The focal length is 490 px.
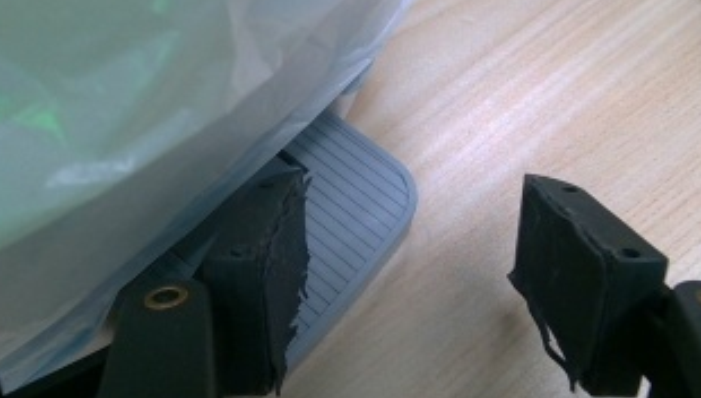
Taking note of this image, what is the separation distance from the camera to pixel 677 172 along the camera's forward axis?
126 mm

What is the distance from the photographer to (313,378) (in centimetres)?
11.2

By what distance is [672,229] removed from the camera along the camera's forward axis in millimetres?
119

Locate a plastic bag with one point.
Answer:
(123, 89)

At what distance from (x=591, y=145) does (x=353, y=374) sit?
0.289 feet

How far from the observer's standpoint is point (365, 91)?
0.499ft

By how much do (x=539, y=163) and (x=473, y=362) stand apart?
0.058m

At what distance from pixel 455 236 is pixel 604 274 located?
0.057 metres

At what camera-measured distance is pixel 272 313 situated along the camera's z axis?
7.1cm

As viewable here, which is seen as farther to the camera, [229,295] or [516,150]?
[516,150]

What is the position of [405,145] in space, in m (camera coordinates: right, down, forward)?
(0.016, -0.015, 0.140)

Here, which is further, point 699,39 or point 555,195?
point 699,39

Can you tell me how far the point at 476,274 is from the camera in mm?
119

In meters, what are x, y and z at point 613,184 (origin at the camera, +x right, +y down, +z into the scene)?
(0.070, -0.004, 0.127)

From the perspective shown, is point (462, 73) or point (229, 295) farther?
point (462, 73)

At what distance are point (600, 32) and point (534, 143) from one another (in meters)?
0.051

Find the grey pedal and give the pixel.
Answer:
[356,204]

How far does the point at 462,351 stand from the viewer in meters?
0.111

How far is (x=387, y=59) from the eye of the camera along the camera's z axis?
0.518 feet
